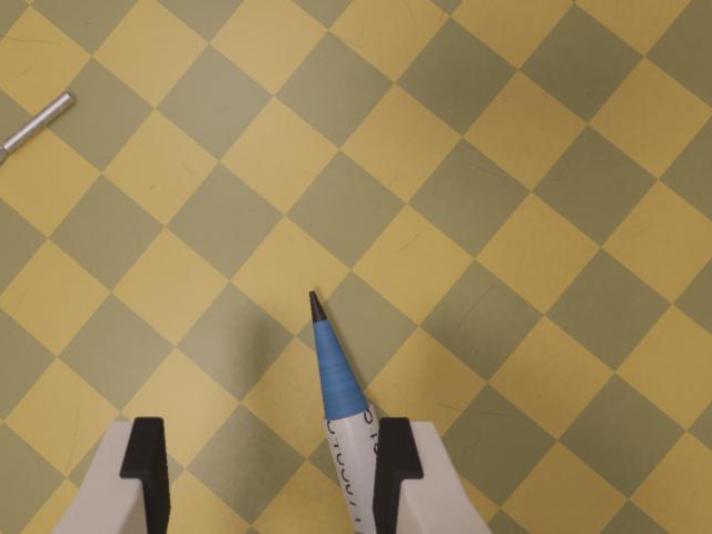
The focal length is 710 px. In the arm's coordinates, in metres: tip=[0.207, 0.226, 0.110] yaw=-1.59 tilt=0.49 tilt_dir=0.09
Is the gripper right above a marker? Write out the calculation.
Marker: pixel (346, 423)
Spot straight below the gripper: (286, 396)
Gap right in the picture ≈ 0.019 m
Gap up in the picture ≈ -0.007 m
Picture right, in the arm's axes = (cos(yaw), sin(yaw)) = (cos(-1.59), sin(-1.59)) = (-0.019, -1.000)
Picture up, in the arm's axes = (-sin(yaw), cos(yaw)) = (1.000, -0.019)
Move = gap right × picture right + gap up × picture up = 0.019 × (-0.019, -1.000) + (-0.007) × (1.000, -0.019) = (-0.007, -0.019) m
Target = tip + move = (0.207, 0.226) + (-0.007, -0.019) = (0.200, 0.207) m
Distance to move = √((-0.007)² + (-0.019)²) = 0.02025 m
Lined up (within 0.02 m)? 0.02025 ≥ 0.02, so no
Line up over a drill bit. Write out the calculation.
Drill bit: pixel (3, 149)
Spot straight below the gripper: (286, 396)
Gap right in the picture ≈ -0.101 m
Gap up in the picture ≈ 0.086 m
Picture right, in the arm's axes = (cos(yaw), sin(yaw)) = (cos(-1.59), sin(-1.59)) = (-0.019, -1.000)
Picture up, in the arm's axes = (-sin(yaw), cos(yaw)) = (1.000, -0.019)
Move = gap right × picture right + gap up × picture up = -0.101 × (-0.019, -1.000) + 0.086 × (1.000, -0.019) = (0.088, 0.099) m
Target = tip + move = (0.207, 0.226) + (0.088, 0.099) = (0.295, 0.325) m
Distance to move = √(0.088² + 0.099²) = 0.132 m
Lined up already (within 0.02 m)? 0.132 ≥ 0.02, so no
